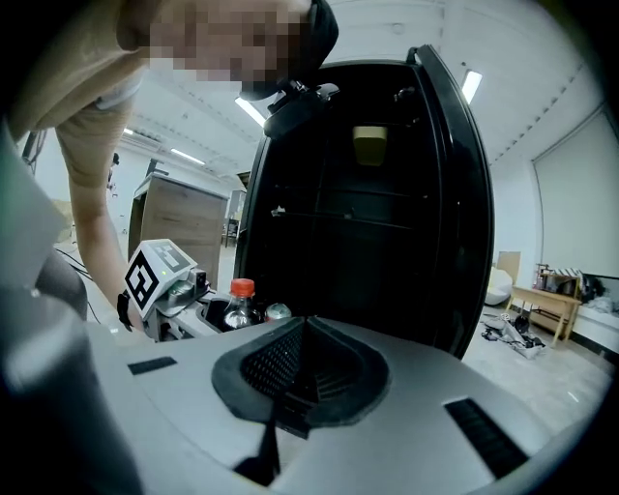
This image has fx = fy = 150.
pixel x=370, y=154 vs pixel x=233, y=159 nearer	pixel x=370, y=154
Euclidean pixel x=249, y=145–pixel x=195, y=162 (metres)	2.62
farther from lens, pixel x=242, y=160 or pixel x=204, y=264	pixel x=242, y=160
